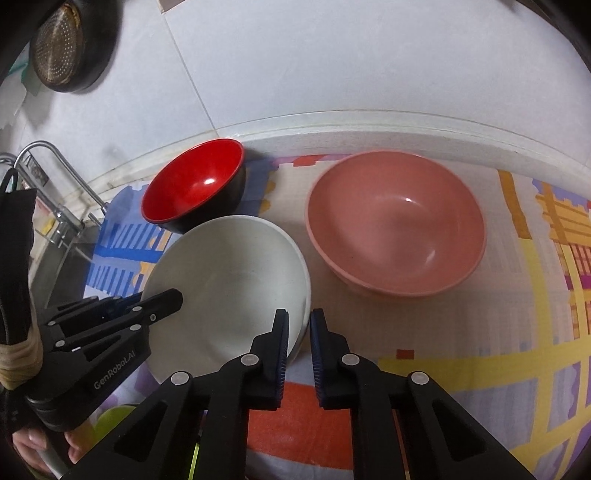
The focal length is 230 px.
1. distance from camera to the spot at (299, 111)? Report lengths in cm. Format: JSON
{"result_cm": 22.7}
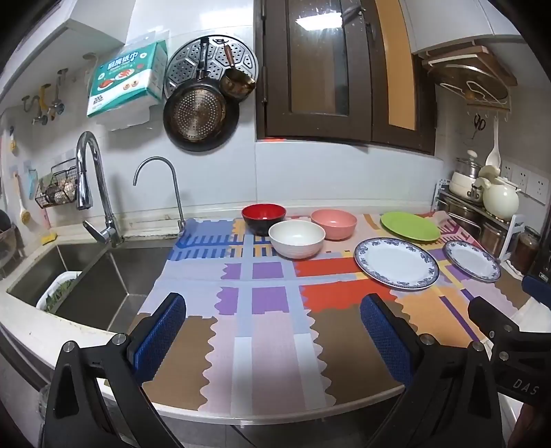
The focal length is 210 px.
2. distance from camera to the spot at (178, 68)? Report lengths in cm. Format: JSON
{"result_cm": 43.0}
